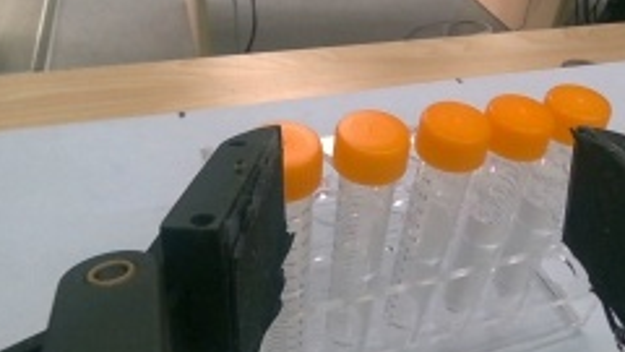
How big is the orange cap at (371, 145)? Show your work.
Physical span ≈ 2.1 cm
Endpoints: (371, 110), (371, 183)
Span in pixels = 183 - 110 = 73 px
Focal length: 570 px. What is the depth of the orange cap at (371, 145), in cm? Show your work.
Distance from the camera = focal length · physical span / span in pixels = 570 · 2.1 / 73 = 16.4 cm
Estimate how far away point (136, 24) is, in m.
1.852
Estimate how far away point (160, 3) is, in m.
1.986
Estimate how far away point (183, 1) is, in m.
2.024
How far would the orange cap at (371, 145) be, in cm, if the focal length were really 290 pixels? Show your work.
Distance from the camera = focal length · physical span / span in pixels = 290 · 2.1 / 73 = 8.3 cm
